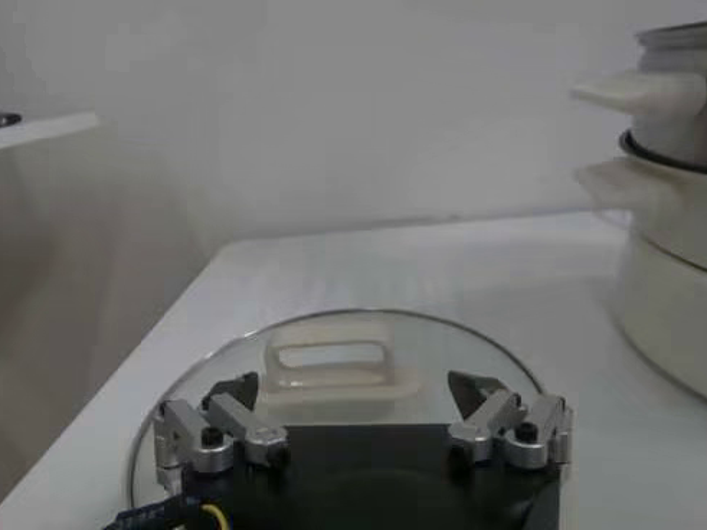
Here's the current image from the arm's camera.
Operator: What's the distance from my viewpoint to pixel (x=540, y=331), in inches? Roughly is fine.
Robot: About 16 inches.
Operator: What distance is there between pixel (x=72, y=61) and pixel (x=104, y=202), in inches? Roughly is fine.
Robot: About 8 inches.
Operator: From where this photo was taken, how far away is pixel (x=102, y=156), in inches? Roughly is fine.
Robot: About 27 inches.
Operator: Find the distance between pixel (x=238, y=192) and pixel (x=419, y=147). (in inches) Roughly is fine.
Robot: About 10 inches.
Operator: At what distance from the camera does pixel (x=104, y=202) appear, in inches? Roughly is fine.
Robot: About 28 inches.
